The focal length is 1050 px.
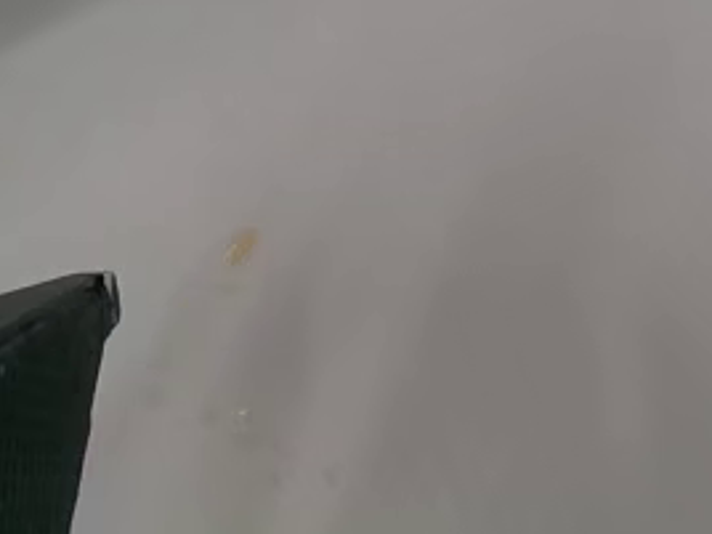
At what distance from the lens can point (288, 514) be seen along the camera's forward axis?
0.198 metres

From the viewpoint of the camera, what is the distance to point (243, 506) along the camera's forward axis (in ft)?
0.656

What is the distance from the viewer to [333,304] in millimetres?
238

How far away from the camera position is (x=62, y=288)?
0.101 meters
